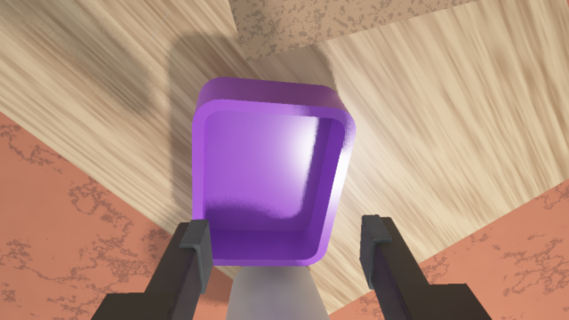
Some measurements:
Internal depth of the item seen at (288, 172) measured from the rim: 3 cm
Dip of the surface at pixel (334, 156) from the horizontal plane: 89°
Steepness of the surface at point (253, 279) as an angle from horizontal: 81°
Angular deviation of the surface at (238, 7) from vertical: 90°
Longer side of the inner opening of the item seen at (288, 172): 10 cm
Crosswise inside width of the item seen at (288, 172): 7 cm
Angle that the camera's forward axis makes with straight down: 32°
